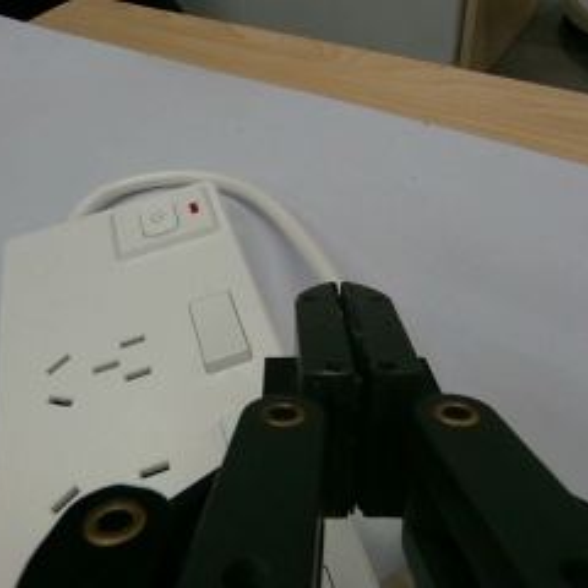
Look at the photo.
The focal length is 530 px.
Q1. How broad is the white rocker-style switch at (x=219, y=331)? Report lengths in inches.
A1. I'd put it at 0.5 inches.

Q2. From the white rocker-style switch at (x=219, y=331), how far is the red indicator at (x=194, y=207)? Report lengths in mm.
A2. About 60 millimeters apart.

